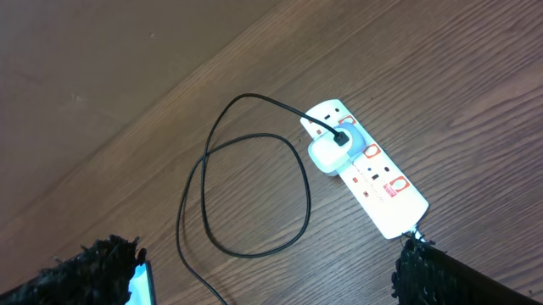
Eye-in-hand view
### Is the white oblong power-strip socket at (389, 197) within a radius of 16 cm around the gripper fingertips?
no

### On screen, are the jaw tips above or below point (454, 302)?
above

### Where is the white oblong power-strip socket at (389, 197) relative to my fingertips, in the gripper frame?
right: 14.4 cm; down: 11.8 cm; forward: 20.8 cm

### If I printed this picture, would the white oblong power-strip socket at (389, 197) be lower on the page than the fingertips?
no

